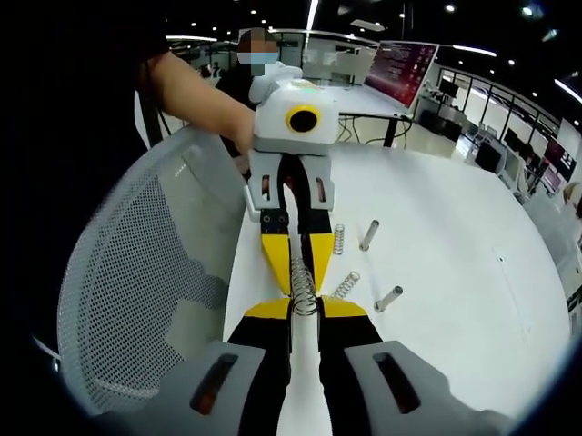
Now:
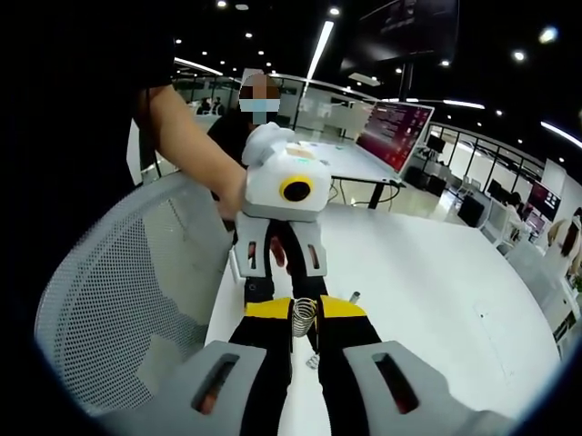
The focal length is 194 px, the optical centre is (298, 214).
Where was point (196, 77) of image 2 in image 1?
[190, 48]
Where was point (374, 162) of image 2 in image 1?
[383, 99]
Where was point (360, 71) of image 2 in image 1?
[361, 16]
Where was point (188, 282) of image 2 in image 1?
[209, 229]
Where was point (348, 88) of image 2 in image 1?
[352, 35]
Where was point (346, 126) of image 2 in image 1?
[355, 73]
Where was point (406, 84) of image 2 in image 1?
[408, 24]
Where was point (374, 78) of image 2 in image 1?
[377, 24]
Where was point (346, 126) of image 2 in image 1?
[354, 73]
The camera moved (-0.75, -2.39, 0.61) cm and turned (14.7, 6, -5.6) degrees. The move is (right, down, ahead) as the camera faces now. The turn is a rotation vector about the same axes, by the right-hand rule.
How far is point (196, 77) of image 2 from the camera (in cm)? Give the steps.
Match in image 1: (190, 48)
Lens distortion: too large to triangulate
Depth by eye ≈ 417.2 cm
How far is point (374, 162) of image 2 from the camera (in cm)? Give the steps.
Match in image 1: (383, 99)
Lens distortion: too large to triangulate
Depth by eye ≈ 58.9 cm
